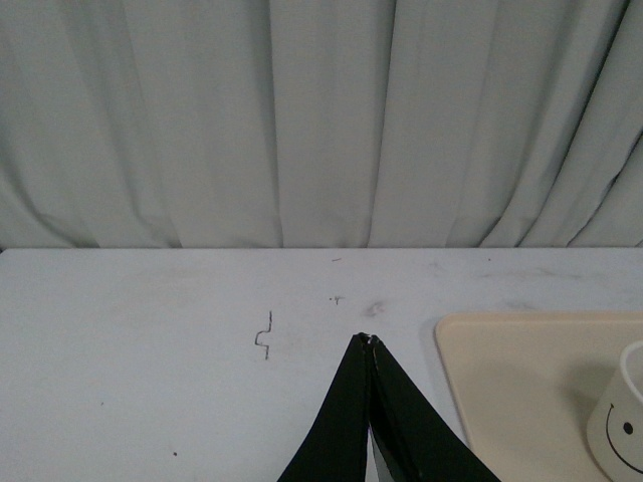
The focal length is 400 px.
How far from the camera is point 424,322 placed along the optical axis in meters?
0.448

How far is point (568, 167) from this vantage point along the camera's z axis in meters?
0.483

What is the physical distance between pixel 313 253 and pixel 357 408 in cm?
49.2

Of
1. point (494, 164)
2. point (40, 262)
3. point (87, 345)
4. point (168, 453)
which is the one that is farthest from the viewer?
point (40, 262)

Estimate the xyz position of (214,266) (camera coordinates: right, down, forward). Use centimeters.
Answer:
(-14.2, 2.6, 53.5)

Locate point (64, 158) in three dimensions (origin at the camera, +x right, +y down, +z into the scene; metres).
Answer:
(-0.296, -0.103, 0.459)

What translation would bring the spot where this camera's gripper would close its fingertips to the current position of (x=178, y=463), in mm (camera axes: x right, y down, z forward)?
(-122, 150, 213)

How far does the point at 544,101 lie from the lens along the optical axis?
0.441 metres

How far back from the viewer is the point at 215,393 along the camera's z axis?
370 mm

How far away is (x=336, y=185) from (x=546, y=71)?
0.258 m

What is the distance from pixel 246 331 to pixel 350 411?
38.0cm

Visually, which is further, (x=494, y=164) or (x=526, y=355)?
(x=494, y=164)

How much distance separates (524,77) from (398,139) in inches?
5.79

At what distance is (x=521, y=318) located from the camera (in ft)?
1.466

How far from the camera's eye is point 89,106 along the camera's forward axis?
42.2 cm

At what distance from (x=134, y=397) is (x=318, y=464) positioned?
366 mm

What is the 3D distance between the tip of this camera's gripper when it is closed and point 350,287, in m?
0.399

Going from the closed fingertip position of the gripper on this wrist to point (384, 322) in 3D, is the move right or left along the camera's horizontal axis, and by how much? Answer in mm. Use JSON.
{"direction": "right", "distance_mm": 62}

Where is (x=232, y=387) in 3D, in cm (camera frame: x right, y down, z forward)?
(-8.3, 13.2, 37.6)

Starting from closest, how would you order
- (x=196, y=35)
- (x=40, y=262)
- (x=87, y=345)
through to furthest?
(x=196, y=35)
(x=87, y=345)
(x=40, y=262)

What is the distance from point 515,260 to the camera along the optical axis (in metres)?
0.553

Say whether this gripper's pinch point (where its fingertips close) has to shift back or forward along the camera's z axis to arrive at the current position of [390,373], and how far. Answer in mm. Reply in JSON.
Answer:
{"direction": "back", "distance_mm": 19}

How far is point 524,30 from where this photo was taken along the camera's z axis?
399 mm

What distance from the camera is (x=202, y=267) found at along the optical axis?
53.5 centimetres

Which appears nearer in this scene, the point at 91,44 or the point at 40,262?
the point at 91,44

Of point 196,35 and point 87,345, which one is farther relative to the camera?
point 87,345

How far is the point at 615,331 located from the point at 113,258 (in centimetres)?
62.7
